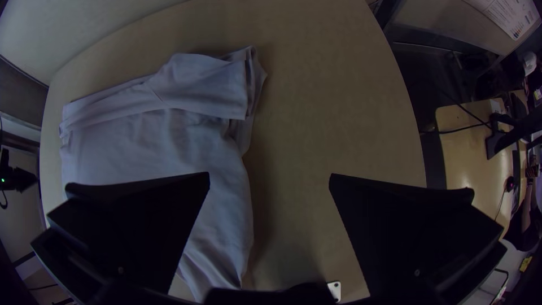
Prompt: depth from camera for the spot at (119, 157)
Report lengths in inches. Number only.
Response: 12.0

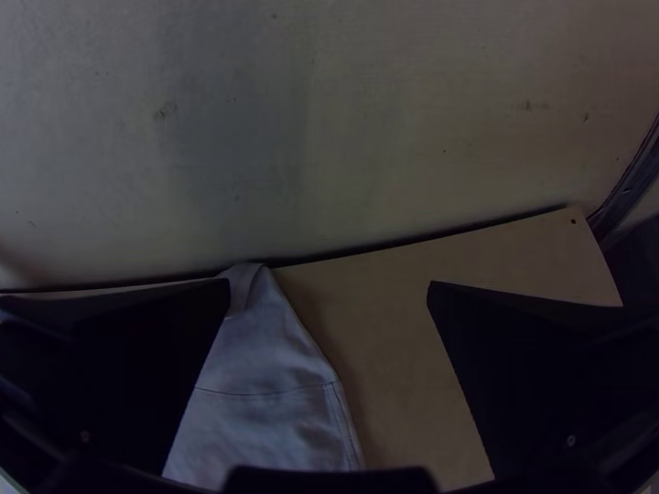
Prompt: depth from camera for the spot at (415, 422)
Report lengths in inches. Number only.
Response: 8.9

